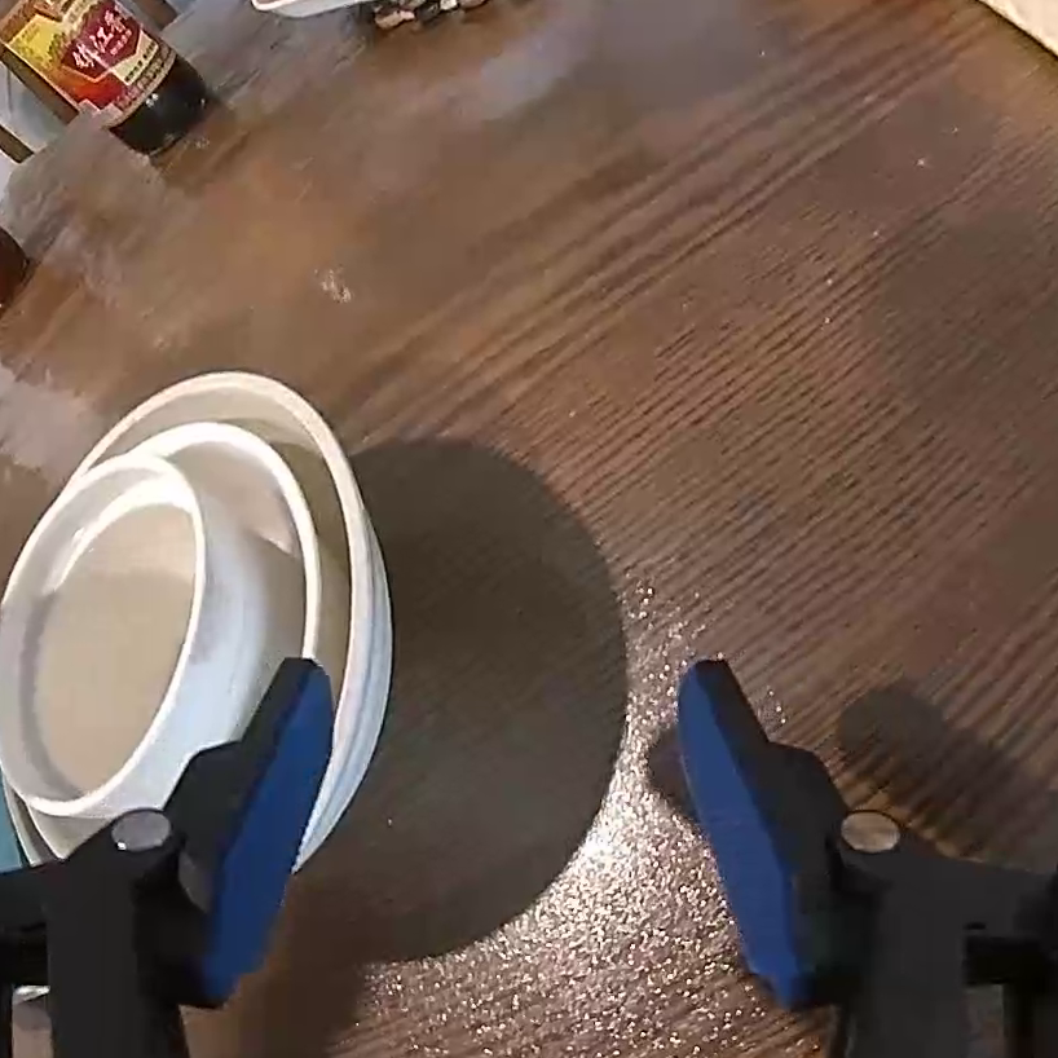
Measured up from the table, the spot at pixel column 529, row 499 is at 0.0 centimeters.
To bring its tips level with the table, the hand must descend 5.0 centimeters.
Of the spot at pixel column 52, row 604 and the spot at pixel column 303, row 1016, the spot at pixel column 52, row 604 is higher.
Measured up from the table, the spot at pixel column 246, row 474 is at 5.7 centimeters.
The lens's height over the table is 16.9 centimeters.
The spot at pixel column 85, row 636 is 6.4 centimeters above the table.
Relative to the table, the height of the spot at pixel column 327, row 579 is 5.6 centimeters.
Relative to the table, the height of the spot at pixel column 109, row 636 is 6.3 centimeters.
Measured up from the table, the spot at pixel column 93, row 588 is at 6.3 centimeters.
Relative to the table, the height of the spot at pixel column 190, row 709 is 7.3 centimeters.
